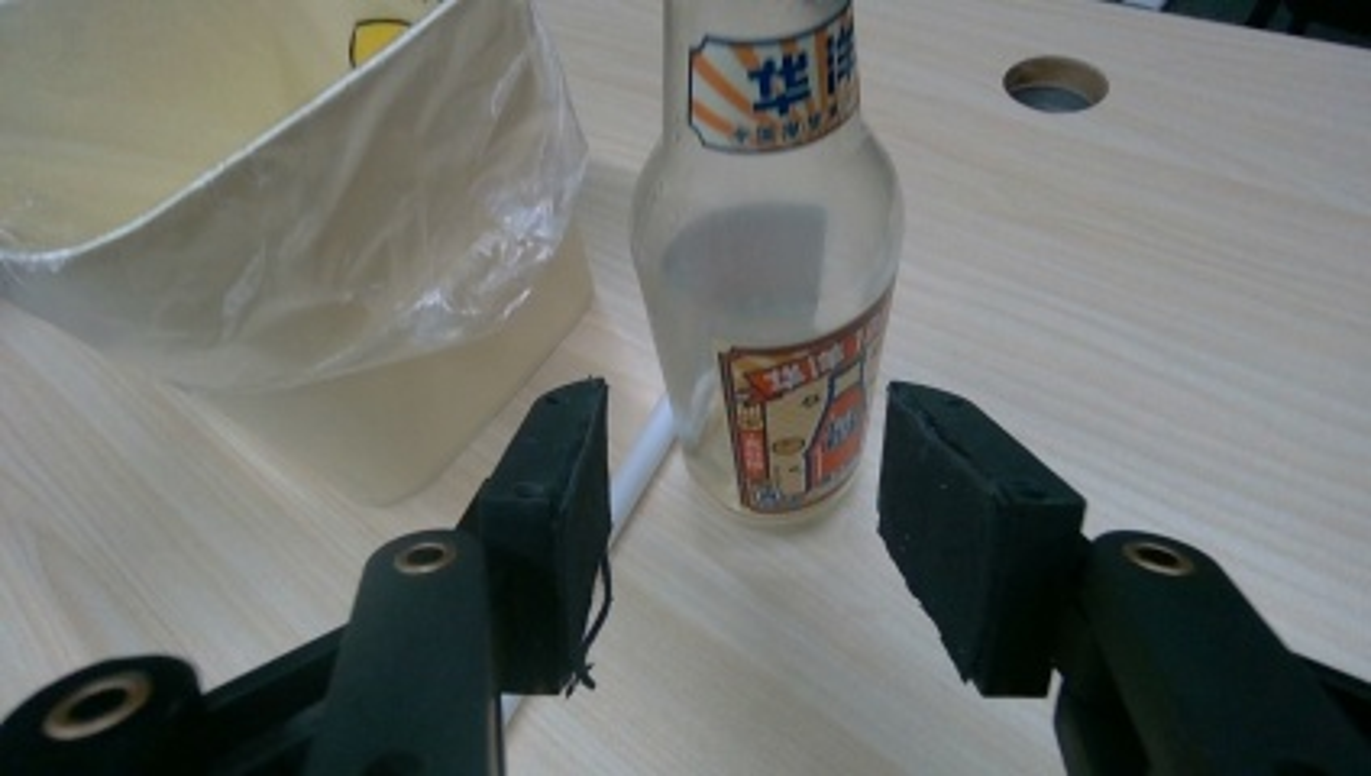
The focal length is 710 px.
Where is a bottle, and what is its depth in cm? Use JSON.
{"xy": [767, 211], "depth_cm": 13.2}
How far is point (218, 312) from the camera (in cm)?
16.8
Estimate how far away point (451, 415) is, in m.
0.261
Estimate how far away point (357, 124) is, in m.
0.175
